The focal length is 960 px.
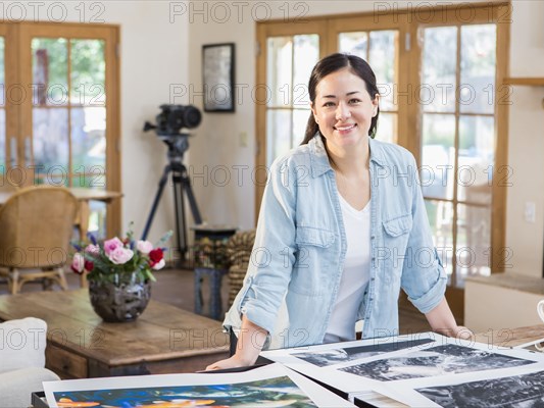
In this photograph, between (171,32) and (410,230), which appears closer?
(410,230)

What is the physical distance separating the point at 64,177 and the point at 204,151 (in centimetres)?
127

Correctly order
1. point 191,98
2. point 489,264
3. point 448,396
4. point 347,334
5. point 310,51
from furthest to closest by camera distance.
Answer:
point 191,98 → point 310,51 → point 489,264 → point 347,334 → point 448,396

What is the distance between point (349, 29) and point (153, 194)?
261cm

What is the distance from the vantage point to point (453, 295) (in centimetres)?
641

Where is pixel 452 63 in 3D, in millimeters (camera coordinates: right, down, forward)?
(1183, -919, 6312)

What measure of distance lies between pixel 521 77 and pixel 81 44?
4.06 m

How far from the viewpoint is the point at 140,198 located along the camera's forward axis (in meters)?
8.64

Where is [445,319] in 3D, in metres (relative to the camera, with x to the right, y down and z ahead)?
(0.41, 0.28, 2.29)

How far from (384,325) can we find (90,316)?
7.71 feet

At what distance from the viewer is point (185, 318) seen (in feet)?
14.2

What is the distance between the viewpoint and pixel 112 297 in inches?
165

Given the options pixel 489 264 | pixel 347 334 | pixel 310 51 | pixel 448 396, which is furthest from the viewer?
pixel 310 51

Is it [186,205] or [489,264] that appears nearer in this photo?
[489,264]

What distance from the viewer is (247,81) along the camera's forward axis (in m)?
8.05

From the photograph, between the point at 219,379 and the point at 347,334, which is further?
the point at 347,334

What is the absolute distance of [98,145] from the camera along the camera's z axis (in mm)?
8379

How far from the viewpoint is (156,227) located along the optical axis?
8.75 m

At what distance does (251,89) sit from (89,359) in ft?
15.2

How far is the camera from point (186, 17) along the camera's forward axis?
28.6 ft

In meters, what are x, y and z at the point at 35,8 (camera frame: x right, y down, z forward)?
(-1.94, -1.60, 7.91)

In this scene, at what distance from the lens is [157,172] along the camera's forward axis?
868 cm

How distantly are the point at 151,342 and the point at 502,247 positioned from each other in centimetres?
287
